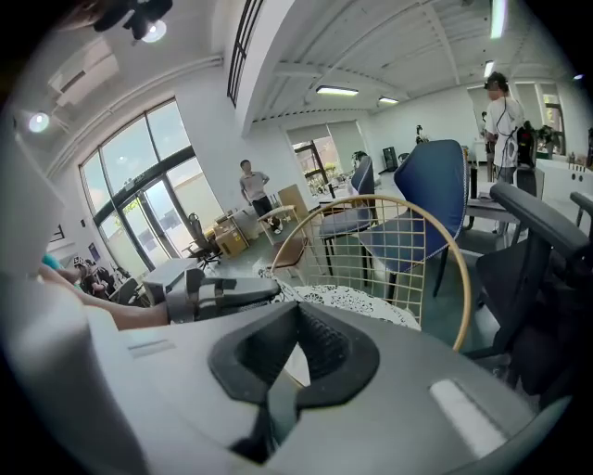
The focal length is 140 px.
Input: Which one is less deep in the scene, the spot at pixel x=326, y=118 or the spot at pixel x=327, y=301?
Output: spot at pixel x=327, y=301
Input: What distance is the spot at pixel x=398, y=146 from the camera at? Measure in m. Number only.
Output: 4.03
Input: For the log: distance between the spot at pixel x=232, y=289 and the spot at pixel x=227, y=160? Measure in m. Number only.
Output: 3.67
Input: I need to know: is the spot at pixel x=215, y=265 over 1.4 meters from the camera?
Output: yes
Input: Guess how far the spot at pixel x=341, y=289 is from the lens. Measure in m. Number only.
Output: 0.42
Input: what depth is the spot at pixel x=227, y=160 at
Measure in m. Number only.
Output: 2.89
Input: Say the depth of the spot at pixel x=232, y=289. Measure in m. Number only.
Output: 0.16
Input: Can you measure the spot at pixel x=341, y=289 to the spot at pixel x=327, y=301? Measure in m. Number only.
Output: 0.06
